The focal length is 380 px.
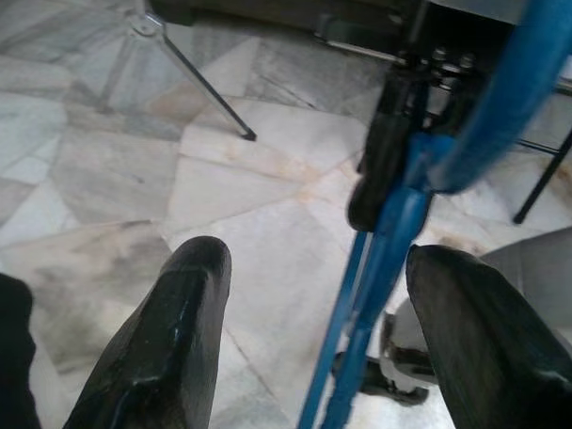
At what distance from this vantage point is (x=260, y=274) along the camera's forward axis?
849 millimetres

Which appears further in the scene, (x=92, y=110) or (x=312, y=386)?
(x=92, y=110)

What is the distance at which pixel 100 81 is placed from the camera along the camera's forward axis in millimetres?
1080

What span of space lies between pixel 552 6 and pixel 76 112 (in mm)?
1165

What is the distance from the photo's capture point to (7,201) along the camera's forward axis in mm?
899

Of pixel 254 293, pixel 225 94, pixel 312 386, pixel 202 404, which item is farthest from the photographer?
pixel 225 94

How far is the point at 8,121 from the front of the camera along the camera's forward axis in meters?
0.998

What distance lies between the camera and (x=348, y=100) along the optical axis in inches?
43.37

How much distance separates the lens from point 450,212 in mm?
959

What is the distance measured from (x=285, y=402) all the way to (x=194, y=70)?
2.393 ft

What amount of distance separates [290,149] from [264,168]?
9.2 cm

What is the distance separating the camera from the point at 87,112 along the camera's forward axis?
1.026 metres

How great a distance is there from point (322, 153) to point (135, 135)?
1.619 feet

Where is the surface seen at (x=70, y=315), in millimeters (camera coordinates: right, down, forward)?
(-451, 212, 790)

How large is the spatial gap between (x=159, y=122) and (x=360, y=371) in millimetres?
987

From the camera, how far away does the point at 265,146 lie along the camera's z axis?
39.70 inches

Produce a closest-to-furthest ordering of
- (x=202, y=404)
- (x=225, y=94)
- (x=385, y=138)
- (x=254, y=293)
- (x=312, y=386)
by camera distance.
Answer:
(x=202, y=404) < (x=385, y=138) < (x=312, y=386) < (x=254, y=293) < (x=225, y=94)

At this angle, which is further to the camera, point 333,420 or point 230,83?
point 230,83

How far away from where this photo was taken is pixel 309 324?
80.4cm

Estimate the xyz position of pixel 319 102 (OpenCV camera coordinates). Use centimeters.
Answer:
(9.6, -32.2, 109.1)

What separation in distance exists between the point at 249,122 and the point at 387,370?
29.48 inches

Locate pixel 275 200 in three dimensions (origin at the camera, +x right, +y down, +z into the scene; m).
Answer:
(-0.026, -0.034, 0.936)

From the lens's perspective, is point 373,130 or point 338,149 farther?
point 338,149
